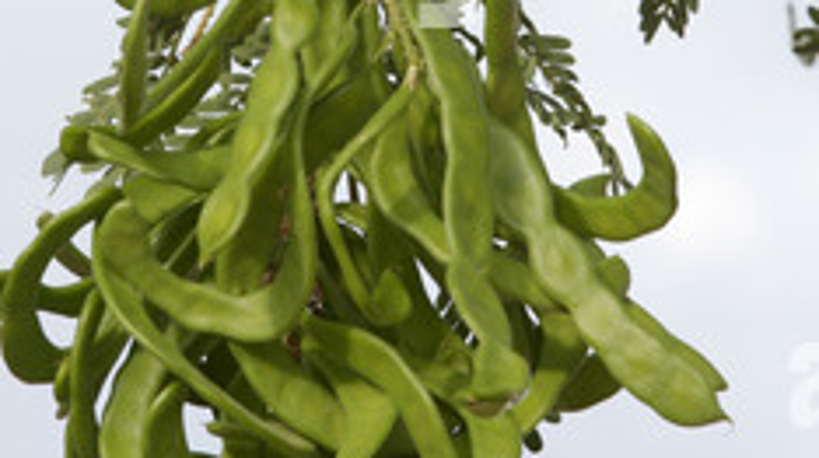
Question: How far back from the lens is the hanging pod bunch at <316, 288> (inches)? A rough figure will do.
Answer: 40 in

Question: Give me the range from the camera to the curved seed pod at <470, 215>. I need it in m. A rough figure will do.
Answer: 0.97 m

